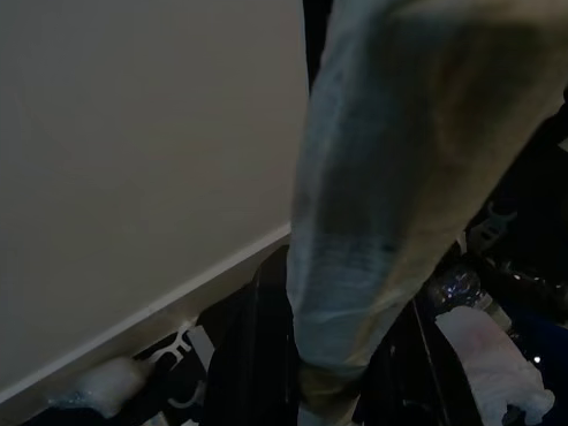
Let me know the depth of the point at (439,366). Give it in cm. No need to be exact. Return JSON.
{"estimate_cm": 7}
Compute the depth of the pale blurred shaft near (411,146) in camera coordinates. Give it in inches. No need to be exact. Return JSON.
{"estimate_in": 2}
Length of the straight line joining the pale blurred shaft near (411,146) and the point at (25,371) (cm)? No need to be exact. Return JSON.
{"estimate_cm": 65}
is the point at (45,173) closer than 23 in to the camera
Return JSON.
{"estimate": true}
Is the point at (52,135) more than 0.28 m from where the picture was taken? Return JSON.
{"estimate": true}
